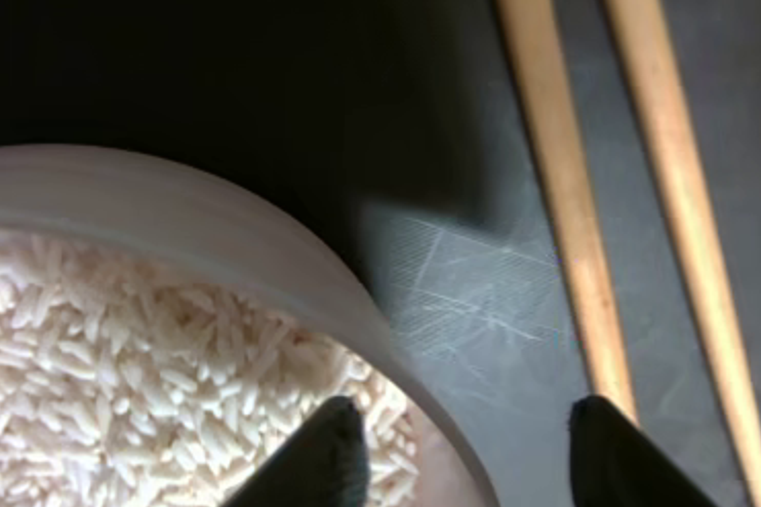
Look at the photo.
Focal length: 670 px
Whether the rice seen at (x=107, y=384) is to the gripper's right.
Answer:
no
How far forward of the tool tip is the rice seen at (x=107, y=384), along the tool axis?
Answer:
Around 1.0 cm to go.
